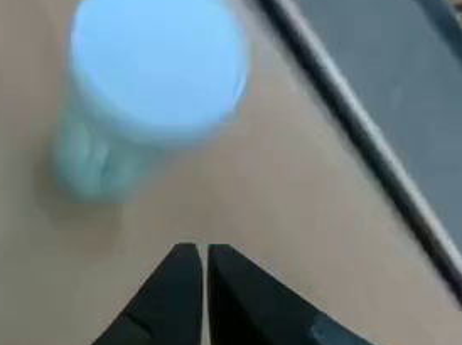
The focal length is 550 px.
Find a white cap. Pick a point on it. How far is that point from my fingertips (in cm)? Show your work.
Where the fingertips would meet: pixel (214, 276), depth ~ 10.9 cm
White cap: pixel (159, 49), depth ~ 8.2 cm
Forward = object depth - fingertip depth = 8.2 - 10.9 = -2.7 cm
Right of the fingertips ~ -1.1 cm
Down from the fingertips ~ -3.8 cm
Distance = sqrt(forward**2 + right**2 + down**2) = sqrt((-2.7)**2 + (-1.1)**2 + (-3.8)**2) = 4.8 cm
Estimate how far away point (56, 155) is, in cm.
12.8
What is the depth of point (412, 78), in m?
1.41
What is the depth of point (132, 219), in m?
0.13
